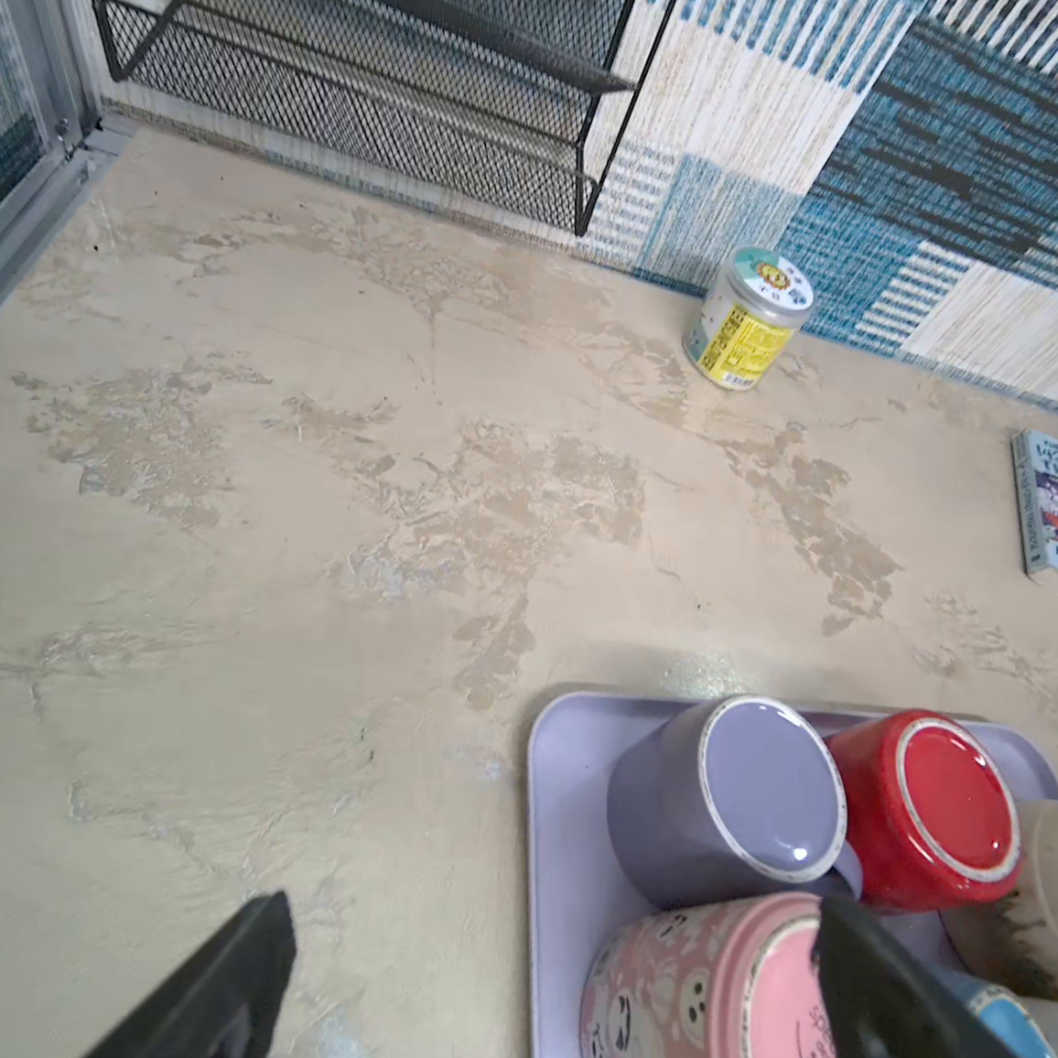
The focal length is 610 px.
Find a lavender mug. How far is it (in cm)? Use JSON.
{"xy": [727, 795], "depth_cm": 26.1}
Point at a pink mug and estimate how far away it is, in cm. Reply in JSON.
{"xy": [702, 989], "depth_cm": 20.2}
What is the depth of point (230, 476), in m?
0.364
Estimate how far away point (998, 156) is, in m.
0.565
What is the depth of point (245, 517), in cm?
35.4
